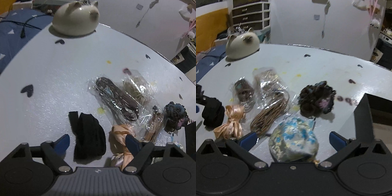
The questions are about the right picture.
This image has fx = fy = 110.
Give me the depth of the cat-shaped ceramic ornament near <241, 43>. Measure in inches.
~16.3 in.
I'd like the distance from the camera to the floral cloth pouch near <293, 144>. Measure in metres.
~0.160 m.
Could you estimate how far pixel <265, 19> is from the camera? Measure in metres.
~0.853 m.
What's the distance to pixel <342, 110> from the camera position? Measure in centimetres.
~27.3 cm.
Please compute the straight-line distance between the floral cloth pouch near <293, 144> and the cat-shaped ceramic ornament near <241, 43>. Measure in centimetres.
~46.3 cm.
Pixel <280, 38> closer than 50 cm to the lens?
Nope.
